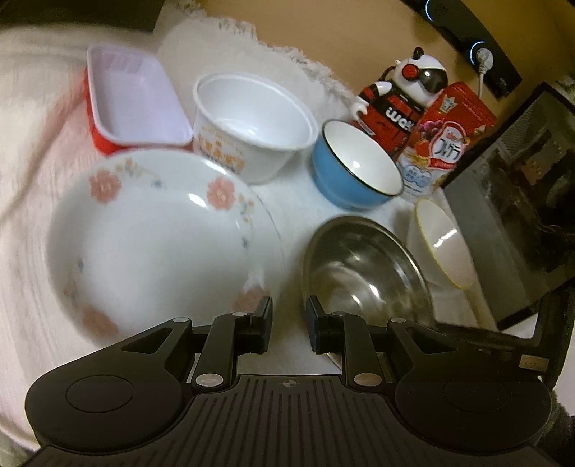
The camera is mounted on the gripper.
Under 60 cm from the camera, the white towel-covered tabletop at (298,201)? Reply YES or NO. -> YES
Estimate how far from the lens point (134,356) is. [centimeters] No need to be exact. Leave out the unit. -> 6
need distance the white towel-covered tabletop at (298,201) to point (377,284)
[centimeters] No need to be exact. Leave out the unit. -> 14
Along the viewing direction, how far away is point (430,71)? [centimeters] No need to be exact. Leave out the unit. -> 31
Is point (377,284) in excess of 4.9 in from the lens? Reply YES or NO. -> YES
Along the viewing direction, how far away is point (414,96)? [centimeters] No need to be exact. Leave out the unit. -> 34
